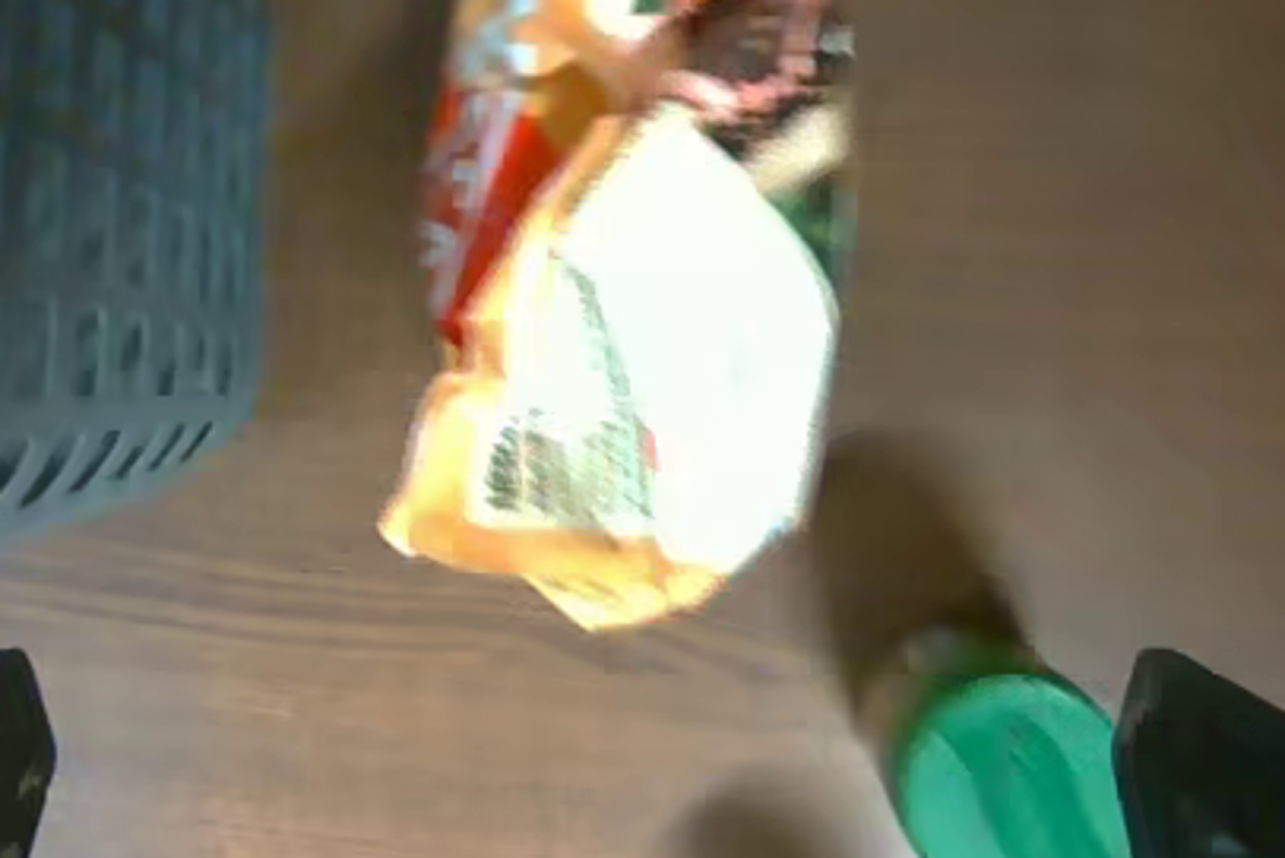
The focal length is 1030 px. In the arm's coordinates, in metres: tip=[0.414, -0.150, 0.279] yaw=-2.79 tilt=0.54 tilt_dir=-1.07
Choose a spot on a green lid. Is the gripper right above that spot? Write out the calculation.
Green lid: at (1001, 764)
Where the gripper would land: (655, 546)
Gap right in the image ≈ 0.093 m
Gap up in the image ≈ -0.064 m
Image right, in the arm's axes = (cos(yaw), sin(yaw)) = (cos(-2.79), sin(-2.79)) = (-0.939, -0.344)
Image up, in the arm's axes = (-sin(yaw), cos(yaw)) = (0.344, -0.939)
Move = gap right × image right + gap up × image up = 0.093 × (-0.939, -0.344) + (-0.064) × (0.344, -0.939) = (-0.109, 0.028) m
Target = tip + move = (0.414, -0.150) + (-0.109, 0.028) = (0.305, -0.122) m
Distance to move = √((-0.109)² + 0.028²) = 0.113 m
Lined up (within 0.02 m)? 0.113 ≥ 0.02, so no
